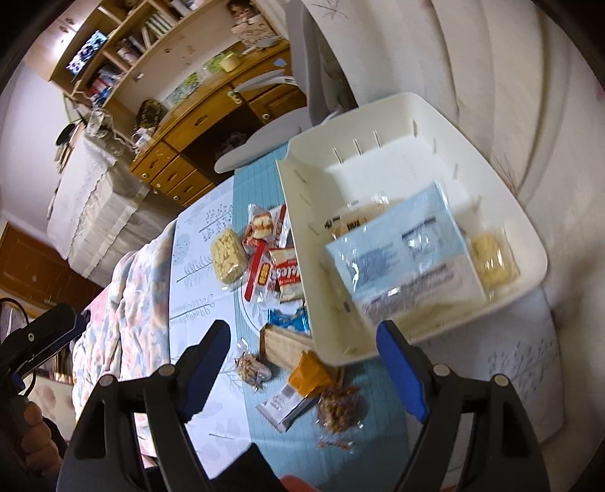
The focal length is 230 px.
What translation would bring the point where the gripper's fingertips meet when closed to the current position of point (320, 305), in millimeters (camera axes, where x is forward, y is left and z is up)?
(109, -17, -10)

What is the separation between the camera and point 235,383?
1.086ft

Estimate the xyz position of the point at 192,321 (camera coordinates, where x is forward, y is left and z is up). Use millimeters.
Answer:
(423, 225, -123)

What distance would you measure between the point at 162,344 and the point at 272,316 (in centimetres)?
54.2

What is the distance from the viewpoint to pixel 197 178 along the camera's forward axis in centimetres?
133.9

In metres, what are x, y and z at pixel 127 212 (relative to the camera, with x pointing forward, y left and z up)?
(1.252, 1.232, 0.338)

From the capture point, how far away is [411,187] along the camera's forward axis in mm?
309

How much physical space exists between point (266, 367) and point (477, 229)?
0.344 metres

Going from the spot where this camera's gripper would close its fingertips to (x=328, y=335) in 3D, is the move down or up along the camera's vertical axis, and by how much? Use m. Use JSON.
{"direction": "down", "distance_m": 0.039}

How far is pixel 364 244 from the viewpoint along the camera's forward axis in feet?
0.803

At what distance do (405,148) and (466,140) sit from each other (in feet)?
0.479

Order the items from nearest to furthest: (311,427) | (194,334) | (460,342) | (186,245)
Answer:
(460,342) < (311,427) < (194,334) < (186,245)

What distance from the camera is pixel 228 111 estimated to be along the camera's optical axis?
3.259 feet

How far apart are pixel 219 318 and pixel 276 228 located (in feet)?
0.644

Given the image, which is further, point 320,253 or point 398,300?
point 320,253

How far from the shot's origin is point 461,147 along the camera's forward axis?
8.57 inches

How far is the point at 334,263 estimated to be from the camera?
0.267 m

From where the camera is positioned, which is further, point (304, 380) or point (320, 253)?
point (320, 253)

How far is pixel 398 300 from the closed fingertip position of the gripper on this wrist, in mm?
130

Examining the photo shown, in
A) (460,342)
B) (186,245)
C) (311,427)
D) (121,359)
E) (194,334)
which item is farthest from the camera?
(121,359)

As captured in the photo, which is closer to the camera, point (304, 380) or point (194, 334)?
point (304, 380)

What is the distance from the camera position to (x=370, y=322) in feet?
0.771

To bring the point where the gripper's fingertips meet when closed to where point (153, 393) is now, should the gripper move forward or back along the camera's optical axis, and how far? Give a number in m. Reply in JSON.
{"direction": "back", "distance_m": 0.073}

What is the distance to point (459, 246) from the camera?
194 mm

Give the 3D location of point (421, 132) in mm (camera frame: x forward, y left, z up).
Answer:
(316, -203, 220)

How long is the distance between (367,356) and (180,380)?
0.161 meters

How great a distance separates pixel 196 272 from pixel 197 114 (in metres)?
0.995
